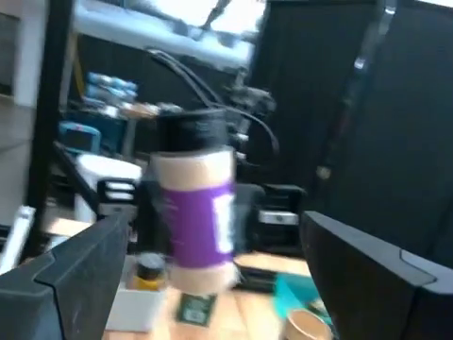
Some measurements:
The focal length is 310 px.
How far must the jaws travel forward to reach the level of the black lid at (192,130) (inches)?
around 2.7 inches
